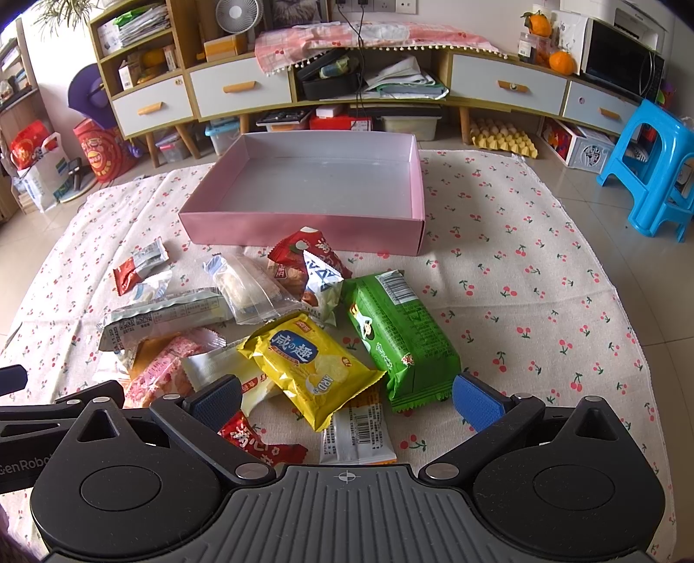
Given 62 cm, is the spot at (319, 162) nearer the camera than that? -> yes
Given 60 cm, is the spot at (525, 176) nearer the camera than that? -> yes
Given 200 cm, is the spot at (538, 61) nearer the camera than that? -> yes
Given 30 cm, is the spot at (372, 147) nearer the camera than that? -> no
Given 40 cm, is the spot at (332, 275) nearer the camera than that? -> yes
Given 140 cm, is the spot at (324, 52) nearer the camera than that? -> yes
